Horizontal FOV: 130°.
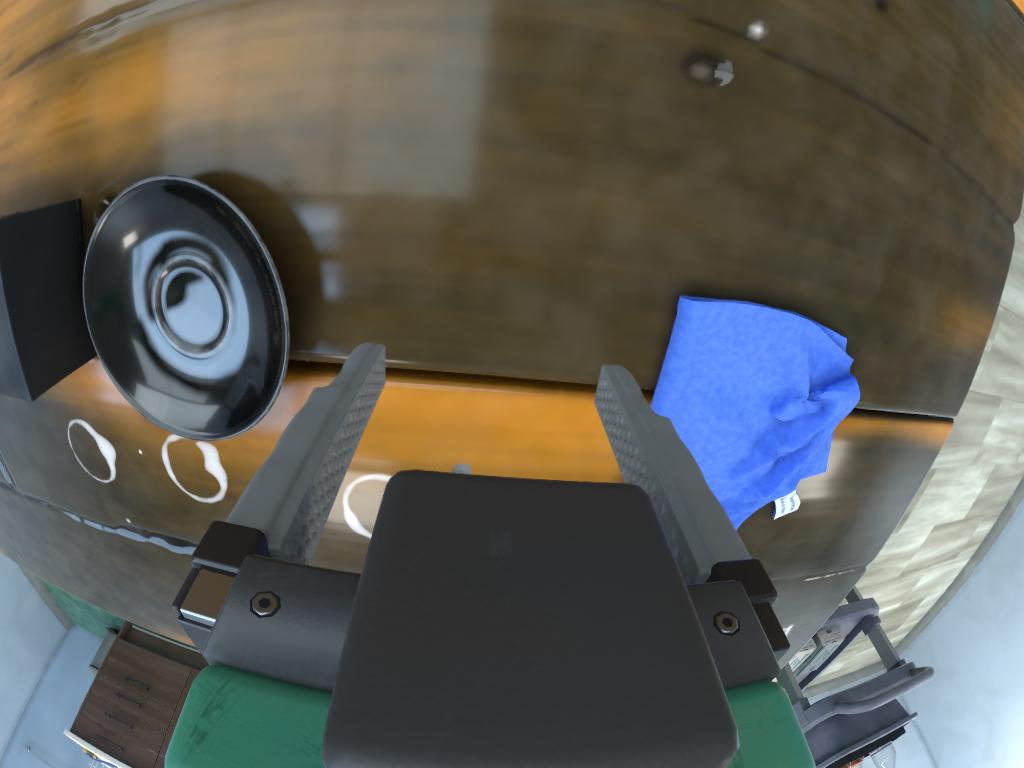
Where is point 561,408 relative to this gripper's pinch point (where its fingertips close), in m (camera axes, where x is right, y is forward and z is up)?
(0.040, 0.124, -0.020)

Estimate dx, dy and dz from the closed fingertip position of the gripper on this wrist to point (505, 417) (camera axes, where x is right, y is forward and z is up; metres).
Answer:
(0.003, 0.125, -0.026)

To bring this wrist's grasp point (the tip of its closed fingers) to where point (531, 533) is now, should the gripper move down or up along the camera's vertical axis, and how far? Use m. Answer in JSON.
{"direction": "down", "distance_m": 0.019}

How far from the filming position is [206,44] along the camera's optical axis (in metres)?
0.172

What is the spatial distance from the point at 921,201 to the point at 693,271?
220mm

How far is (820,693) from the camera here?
233.6cm

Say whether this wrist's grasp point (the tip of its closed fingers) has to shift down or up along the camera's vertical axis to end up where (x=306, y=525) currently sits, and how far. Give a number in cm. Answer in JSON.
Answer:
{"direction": "down", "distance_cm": 3.4}

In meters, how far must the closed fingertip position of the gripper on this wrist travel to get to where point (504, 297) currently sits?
0.100

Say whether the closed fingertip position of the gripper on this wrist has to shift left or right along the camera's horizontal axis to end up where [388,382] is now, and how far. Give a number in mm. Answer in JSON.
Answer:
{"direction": "left", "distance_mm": 72}

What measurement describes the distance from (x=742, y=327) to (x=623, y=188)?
118 mm

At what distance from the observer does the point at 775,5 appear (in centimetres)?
17.2

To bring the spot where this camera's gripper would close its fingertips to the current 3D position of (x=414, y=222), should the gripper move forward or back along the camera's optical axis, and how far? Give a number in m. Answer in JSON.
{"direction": "forward", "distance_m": 0.067}

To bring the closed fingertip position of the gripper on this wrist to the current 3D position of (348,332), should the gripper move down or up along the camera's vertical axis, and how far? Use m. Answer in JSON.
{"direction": "up", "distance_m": 0.028}

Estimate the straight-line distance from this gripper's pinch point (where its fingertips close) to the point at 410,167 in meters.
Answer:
0.135

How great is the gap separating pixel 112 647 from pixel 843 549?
3.272 meters

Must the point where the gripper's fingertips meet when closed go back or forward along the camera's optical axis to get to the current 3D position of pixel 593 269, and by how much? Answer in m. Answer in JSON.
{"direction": "forward", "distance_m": 0.083}

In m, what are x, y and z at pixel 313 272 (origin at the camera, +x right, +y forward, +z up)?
(-0.118, 0.245, 0.066)

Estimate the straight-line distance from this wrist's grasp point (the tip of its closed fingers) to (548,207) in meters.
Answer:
0.118

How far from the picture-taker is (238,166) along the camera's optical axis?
212 mm

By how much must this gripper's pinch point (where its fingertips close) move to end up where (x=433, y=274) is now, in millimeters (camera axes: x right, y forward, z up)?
(-38, 81, 59)
